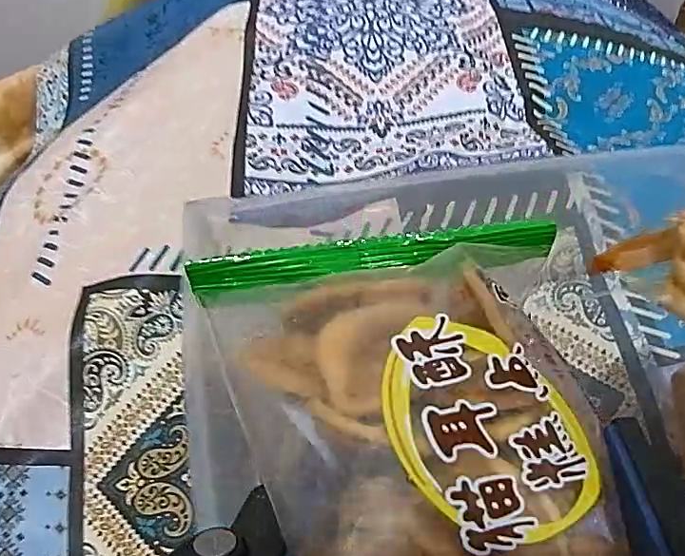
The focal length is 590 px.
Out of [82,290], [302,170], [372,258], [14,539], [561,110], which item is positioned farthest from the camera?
[561,110]

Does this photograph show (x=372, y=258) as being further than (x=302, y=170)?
No

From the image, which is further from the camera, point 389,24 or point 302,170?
point 389,24

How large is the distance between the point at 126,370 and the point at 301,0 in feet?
0.86

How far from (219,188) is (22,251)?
120mm

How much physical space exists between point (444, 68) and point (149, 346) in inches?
9.03

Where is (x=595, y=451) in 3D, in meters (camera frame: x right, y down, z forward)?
(0.042, 0.030, 0.089)

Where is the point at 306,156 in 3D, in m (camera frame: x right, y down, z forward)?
(-0.020, -0.064, 0.308)

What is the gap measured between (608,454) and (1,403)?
253 millimetres

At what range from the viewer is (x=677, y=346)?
217mm

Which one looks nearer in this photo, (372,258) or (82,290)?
(372,258)

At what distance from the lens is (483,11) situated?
14.61 inches

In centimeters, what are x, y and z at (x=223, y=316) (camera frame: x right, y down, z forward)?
(-2.4, 0.7, 11.4)

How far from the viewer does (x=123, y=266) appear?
267 mm

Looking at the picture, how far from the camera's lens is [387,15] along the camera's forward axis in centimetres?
35.8

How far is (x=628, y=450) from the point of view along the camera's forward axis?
3.52 inches

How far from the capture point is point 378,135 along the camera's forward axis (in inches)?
12.50

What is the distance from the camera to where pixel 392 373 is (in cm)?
9.3

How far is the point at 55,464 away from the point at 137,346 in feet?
0.21

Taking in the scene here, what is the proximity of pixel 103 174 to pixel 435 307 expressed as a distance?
0.26 m

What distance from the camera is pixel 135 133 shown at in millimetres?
322

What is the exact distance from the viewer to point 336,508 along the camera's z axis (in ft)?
0.26

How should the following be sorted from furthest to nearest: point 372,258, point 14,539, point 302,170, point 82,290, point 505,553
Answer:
1. point 302,170
2. point 82,290
3. point 14,539
4. point 372,258
5. point 505,553
